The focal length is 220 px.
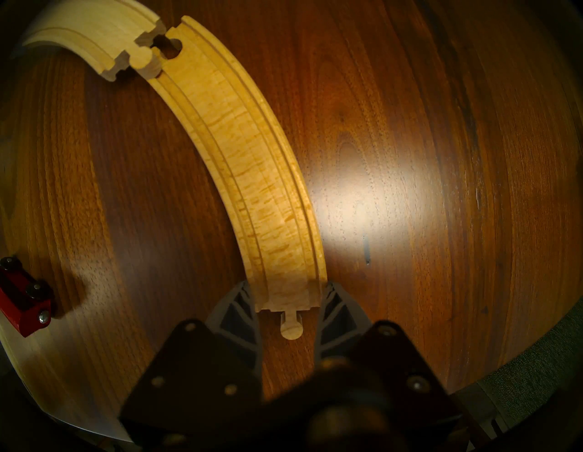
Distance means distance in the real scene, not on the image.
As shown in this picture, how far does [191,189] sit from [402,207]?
115 millimetres

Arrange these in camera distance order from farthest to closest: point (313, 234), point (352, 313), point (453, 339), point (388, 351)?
point (453, 339), point (313, 234), point (352, 313), point (388, 351)

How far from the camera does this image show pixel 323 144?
0.113m

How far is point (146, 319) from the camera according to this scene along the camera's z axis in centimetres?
12.4

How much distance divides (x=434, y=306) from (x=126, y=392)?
0.222m

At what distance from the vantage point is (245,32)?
0.106 meters

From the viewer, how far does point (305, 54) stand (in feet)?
0.353

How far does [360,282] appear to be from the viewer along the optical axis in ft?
0.402

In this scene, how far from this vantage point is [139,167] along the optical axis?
0.113 metres

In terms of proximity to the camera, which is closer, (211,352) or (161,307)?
(211,352)

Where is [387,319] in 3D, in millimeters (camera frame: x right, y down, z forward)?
(59, 57, 126)

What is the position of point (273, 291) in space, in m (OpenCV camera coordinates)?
(-0.007, 0.034, 0.111)

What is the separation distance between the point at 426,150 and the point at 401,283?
0.250ft

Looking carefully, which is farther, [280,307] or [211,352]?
[280,307]

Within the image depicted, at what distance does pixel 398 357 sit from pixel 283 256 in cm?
6.4

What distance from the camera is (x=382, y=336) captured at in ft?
0.226

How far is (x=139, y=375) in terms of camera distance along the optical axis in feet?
0.423

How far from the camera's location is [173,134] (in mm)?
112

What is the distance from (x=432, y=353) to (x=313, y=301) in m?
0.095

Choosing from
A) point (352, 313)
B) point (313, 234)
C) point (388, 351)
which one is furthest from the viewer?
point (313, 234)

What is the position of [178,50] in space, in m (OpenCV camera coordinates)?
(-0.058, -0.092, 0.101)

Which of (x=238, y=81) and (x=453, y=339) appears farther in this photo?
(x=453, y=339)

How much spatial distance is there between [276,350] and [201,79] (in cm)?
15.2
